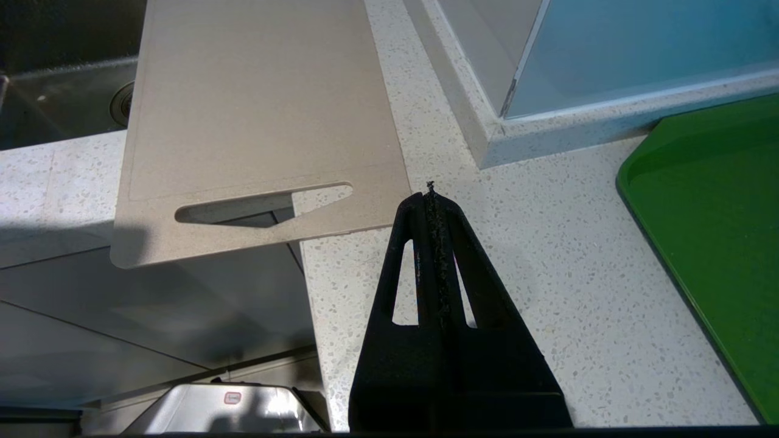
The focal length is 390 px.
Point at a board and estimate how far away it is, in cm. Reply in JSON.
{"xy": [255, 115], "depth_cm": 39.0}
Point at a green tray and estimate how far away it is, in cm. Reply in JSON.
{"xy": [718, 231], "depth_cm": 34.8}
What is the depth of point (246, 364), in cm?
108.1
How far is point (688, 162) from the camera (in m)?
0.385
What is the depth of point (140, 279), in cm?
47.5
